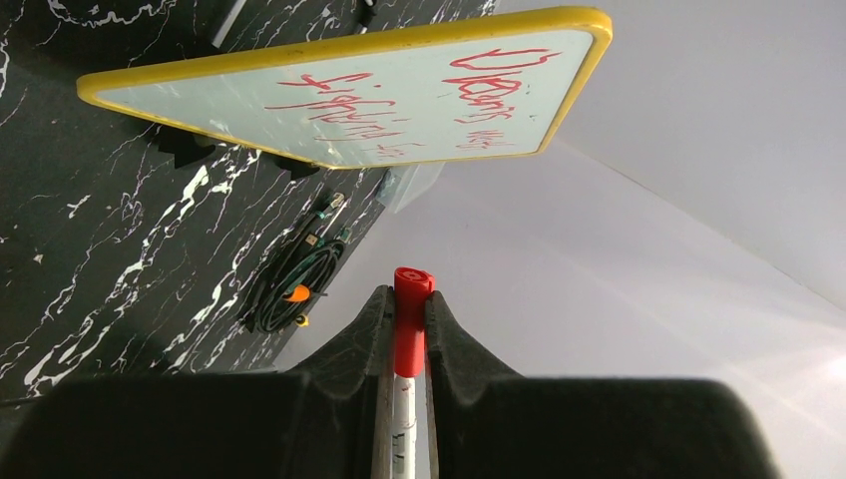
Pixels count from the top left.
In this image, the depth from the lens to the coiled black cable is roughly 55.5 centimetres.
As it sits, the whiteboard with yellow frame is 18.7 centimetres tall.
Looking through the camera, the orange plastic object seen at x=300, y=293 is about 61.9 centimetres away.
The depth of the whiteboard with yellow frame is 19.1 centimetres.
